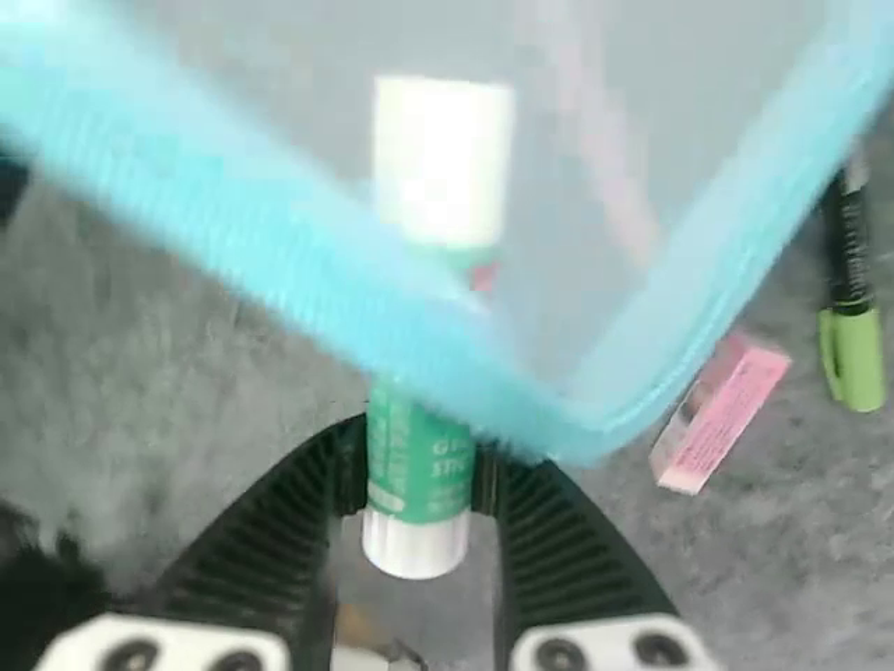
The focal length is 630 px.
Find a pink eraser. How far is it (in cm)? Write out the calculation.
Pixel: (718, 413)
Edge pixels: (659, 486), (764, 341)
Apparent span = √((764 - 659)² + (486 - 341)²) = 179 px
Physical span ≈ 6.3 cm
Distance from the camera = focal length · physical span / apparent span = 630 · 6.3 / 179 = 22.2 cm
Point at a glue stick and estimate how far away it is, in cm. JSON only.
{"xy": [415, 510], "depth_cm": 11.9}
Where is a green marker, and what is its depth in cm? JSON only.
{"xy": [851, 327], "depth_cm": 20.1}
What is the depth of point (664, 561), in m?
0.256
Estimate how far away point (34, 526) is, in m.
0.255
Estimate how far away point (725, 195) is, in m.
0.186
